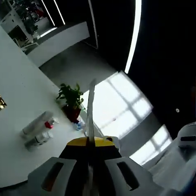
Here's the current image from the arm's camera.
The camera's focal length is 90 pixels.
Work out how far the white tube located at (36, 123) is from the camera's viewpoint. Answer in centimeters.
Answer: About 23.6 cm.
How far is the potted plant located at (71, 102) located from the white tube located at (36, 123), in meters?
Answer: Best guess: 0.762 m.
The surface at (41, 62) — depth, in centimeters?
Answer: The camera is 229.4 cm from the surface at (41, 62).
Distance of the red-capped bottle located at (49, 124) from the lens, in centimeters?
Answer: It's roughly 29.1 cm from the lens.
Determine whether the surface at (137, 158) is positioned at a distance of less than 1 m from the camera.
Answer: nope
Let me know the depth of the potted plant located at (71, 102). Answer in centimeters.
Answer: Roughly 99.0 cm from the viewpoint.
